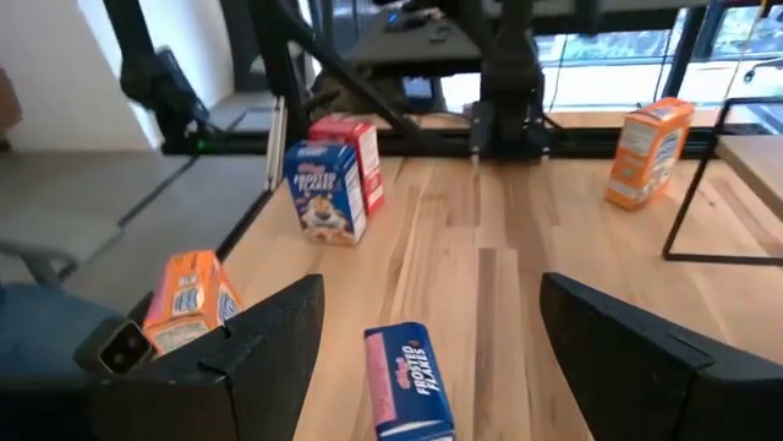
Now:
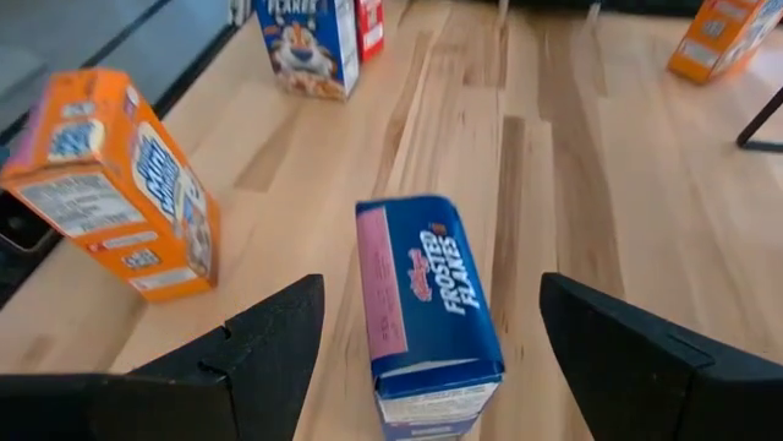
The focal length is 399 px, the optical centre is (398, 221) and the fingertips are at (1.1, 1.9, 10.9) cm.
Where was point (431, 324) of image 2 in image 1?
[410, 401]
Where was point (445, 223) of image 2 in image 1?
[419, 340]
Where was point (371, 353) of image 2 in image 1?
[375, 422]
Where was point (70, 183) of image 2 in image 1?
[182, 328]
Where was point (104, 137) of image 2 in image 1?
[204, 297]
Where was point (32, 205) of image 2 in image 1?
[156, 344]
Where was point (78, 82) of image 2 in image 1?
[186, 261]
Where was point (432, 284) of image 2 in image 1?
[410, 378]
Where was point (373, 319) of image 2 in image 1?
[376, 400]
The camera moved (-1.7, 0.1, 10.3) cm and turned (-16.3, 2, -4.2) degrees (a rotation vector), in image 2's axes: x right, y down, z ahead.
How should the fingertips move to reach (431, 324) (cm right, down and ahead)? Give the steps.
Match in image 1: (410, 401)
Lens distortion: small
Corrected for the turn = (410, 401) rotated by (16.3, -2, 4.2) degrees = (387, 277)
Disparity in y = 277 - 324 = -47 px
Pixels from centre = 277 - 221 = 56 px
Depth = (focal length * move down - pixels from centre * move ahead) / disparity = (399 * 0.1 - 56 * 10.3) / (-47) = (39.9 - 576.8) / (-47) = -536.9 / (-47) = 11.4 cm
Right of the camera = (x - centre x) * depth / focal length = (431 - 398) * 11.4 / 399 = 0.9 cm
Down from the camera = (y - centre y) * depth / focal length = (324 - 221) * 11.4 / 399 = 2.9 cm
Offset = (right, down, depth) - fingertips = (0.9, 2.9, 11.4) - (1.1, 1.9, 10.9) = (-0.2, 1.0, 0.5) cm
If I closed now, would that point be between the fingertips? maybe
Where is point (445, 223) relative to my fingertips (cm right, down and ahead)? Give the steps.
Match in image 1: (419, 340)
Lens distortion: small
Corrected for the turn = (419, 340) rotated by (16.3, -2, 4.2) degrees = (400, 224)
Disparity in x = 400 - 445 = -45 px
Pixels from centre = 400 - 398 = 2 px
Depth = (focal length * move right - pixels from centre * move ahead) / disparity = (399 * (-1.7) - 2 * 10.3) / (-45) = (-678.3 - 20.6) / (-45) = -698.9 / (-45) = 15.5 cm
Right of the camera = (x - centre x) * depth / focal length = (445 - 398) * 15.5 / 399 = 1.8 cm
Down from the camera = (y - centre y) * depth / focal length = (223 - 221) * 15.5 / 399 = 0.1 cm
Offset = (right, down, depth) - fingertips = (1.8, 0.1, 15.5) - (1.1, 1.9, 10.9) = (0.7, -1.8, 4.6) cm
If I closed now, would that point be between the fingertips? no
